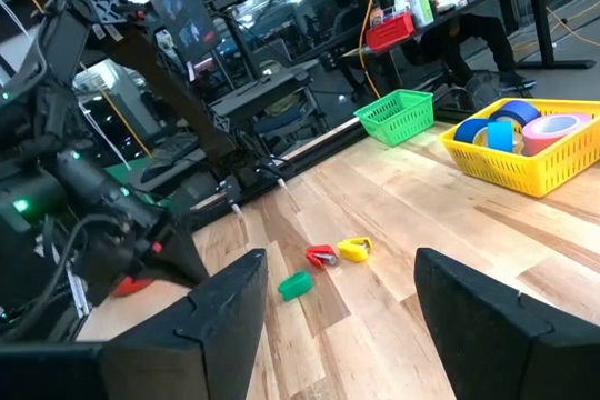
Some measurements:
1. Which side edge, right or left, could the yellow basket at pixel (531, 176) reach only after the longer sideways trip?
Left
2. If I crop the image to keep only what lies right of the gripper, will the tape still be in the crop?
Yes
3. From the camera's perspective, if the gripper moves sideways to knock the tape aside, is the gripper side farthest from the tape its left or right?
Left
